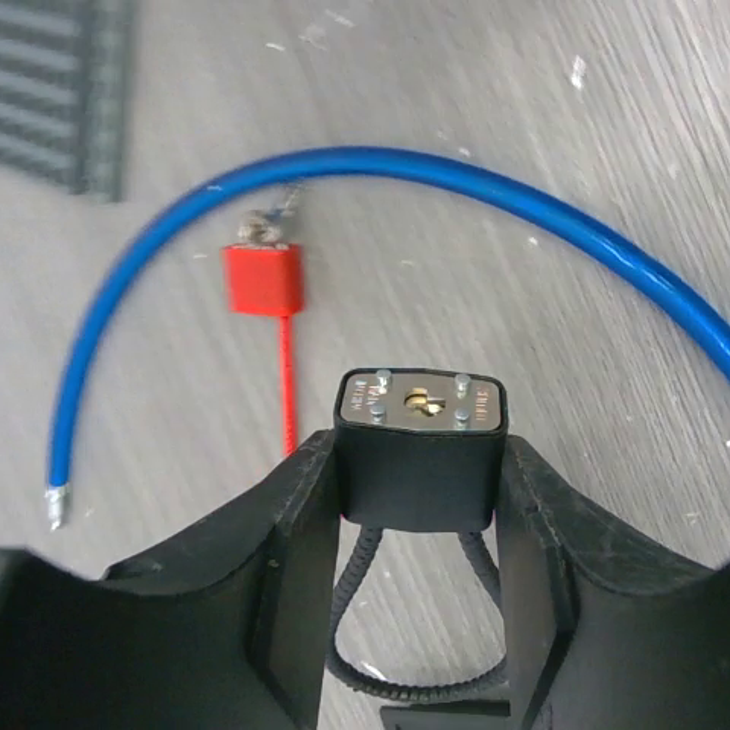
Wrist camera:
Please check if the black lock located at x=418, y=417's width goes beyond 19 mm. Answer yes or no.
Answer:
Yes
Please report the distance between the lens and the black lock located at x=418, y=417. Answer in millimetres. Leave out the unit.
Answer:
125
